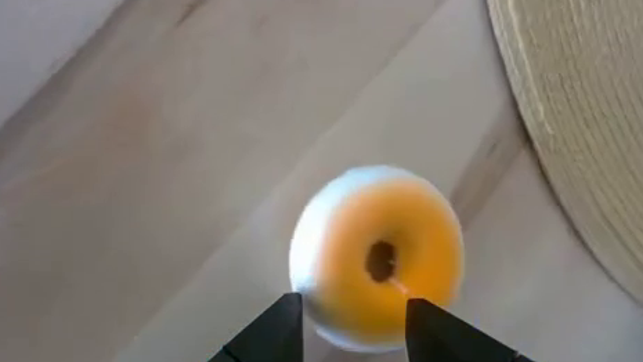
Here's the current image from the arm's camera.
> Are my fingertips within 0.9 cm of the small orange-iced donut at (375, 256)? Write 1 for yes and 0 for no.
0
